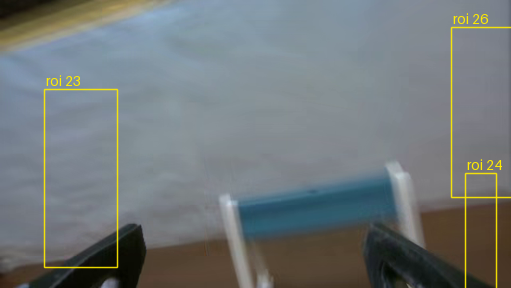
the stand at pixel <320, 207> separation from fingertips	0.356 m.
